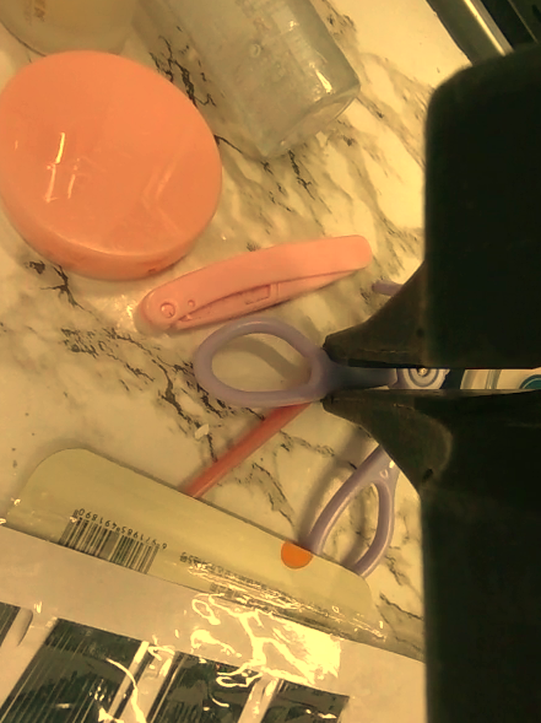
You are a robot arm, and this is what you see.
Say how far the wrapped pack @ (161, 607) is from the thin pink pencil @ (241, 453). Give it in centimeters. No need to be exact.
4 cm.
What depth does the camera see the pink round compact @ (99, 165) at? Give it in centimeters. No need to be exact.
11 cm.
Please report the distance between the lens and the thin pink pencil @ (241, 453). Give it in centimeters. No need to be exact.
13 cm.
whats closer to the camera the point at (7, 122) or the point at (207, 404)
The point at (7, 122).
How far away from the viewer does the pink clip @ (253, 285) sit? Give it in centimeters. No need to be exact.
14 cm.
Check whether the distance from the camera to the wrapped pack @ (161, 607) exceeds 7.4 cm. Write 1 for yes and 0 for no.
1
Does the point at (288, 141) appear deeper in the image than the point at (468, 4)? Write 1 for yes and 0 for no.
0
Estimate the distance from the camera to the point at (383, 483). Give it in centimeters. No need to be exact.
15 cm.
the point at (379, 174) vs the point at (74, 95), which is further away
The point at (379, 174).
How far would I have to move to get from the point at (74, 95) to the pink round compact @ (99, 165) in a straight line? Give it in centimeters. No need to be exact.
2 cm.
